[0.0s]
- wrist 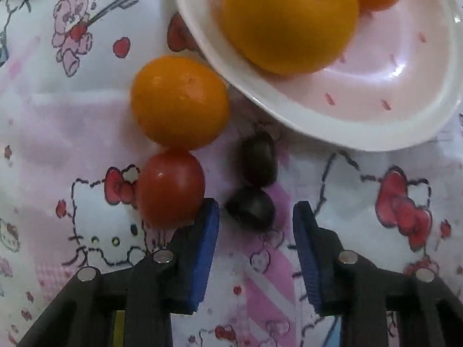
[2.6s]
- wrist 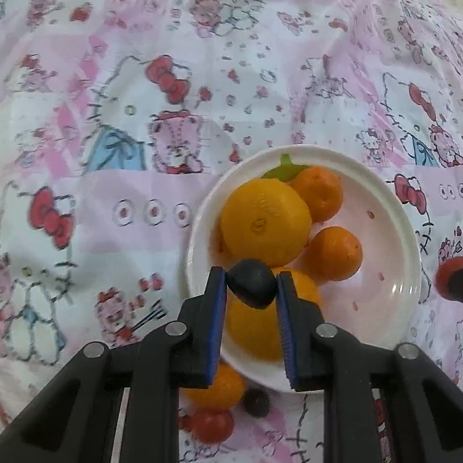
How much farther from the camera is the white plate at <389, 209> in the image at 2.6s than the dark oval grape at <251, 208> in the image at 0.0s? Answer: 113 mm
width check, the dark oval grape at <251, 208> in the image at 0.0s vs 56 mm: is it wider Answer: no
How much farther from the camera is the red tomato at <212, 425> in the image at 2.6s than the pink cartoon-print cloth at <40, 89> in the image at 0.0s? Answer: 46 mm
